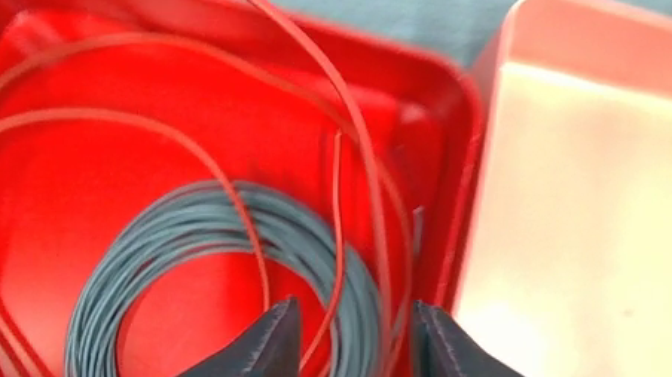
**If a grasp were aimed at the exact centre of this view, on which side of the gripper would the grey coil seen at (192, 223) be, left or right?**
Left

**Which of right or left would make the claim 'the grey coil seen at (192, 223) isn't on the gripper's ___' a lie, judging by the camera view?**
Left

